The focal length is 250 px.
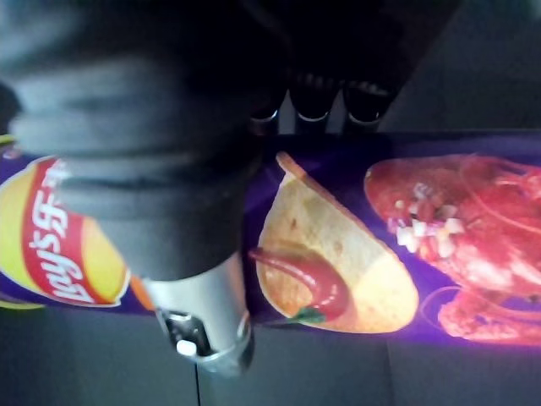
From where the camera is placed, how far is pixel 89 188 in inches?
2.05

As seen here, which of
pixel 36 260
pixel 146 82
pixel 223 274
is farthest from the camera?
pixel 36 260

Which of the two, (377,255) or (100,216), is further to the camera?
(377,255)

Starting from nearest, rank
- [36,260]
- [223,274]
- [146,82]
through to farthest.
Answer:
1. [146,82]
2. [223,274]
3. [36,260]

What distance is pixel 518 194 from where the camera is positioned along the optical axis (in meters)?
0.069

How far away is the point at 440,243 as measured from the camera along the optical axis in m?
0.072

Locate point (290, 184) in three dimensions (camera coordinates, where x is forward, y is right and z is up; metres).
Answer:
(0.081, 0.008, 0.008)

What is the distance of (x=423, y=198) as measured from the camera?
73 millimetres

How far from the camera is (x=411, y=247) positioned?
0.074m

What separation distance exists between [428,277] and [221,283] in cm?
6.0

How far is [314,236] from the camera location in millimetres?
79

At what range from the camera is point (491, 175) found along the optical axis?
2.84 inches

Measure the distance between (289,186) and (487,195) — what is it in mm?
54

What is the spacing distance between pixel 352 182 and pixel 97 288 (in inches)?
3.66

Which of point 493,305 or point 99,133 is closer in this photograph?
point 99,133

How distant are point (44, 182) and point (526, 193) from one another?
5.69 inches

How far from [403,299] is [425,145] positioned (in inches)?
1.88

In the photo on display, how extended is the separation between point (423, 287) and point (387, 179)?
34 mm

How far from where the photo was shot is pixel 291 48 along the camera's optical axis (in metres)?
0.062

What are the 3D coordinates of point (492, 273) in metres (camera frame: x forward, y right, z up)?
(0.071, 0.063, -0.017)

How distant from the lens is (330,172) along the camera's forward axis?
0.263 feet

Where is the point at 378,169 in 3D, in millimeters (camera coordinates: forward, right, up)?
(78, 35, 13)
